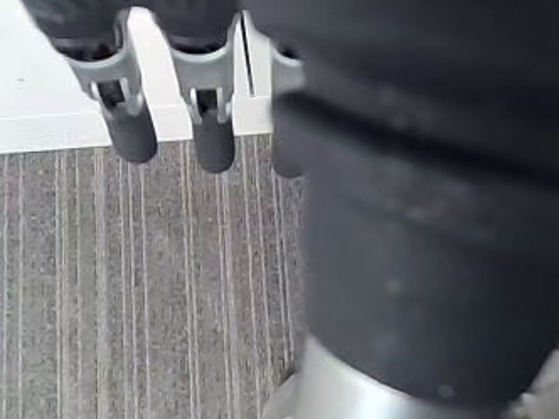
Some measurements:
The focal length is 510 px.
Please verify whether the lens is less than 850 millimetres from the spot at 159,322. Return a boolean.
True
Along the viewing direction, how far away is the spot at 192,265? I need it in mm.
602 millimetres.
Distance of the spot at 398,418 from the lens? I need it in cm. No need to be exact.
7 centimetres.
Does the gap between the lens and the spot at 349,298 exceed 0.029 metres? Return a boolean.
True
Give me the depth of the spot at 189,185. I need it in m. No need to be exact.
0.62 metres.
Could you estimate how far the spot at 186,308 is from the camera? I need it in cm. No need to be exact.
59 centimetres.
